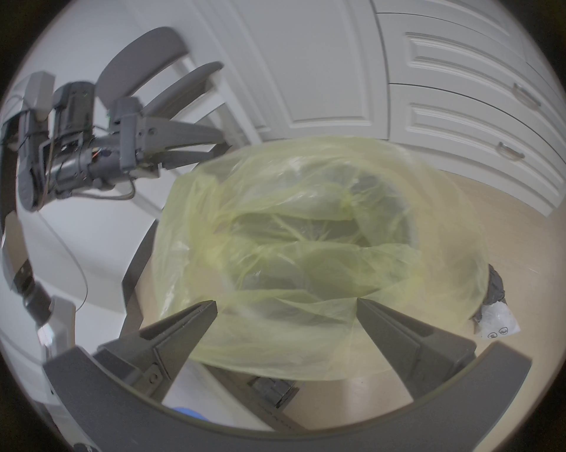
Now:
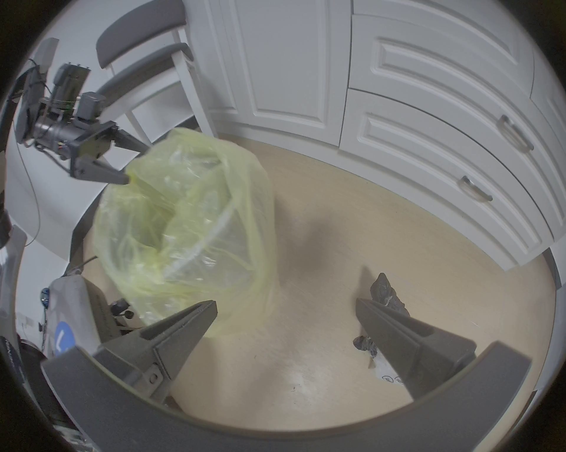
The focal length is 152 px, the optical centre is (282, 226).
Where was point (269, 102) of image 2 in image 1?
[306, 111]
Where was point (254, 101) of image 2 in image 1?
[288, 114]
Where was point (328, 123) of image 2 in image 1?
[374, 119]
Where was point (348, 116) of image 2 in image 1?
[393, 110]
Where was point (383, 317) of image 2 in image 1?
on the gripper
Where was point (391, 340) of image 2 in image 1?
on the gripper
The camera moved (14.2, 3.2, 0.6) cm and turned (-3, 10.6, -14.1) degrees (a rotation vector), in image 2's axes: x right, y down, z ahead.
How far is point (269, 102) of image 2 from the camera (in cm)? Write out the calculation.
In image 1: (306, 111)
Lens distortion: too large to triangulate
Depth ≈ 43.1 cm
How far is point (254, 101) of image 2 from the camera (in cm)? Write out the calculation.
In image 1: (288, 114)
Lens distortion: too large to triangulate
Depth ≈ 45.7 cm
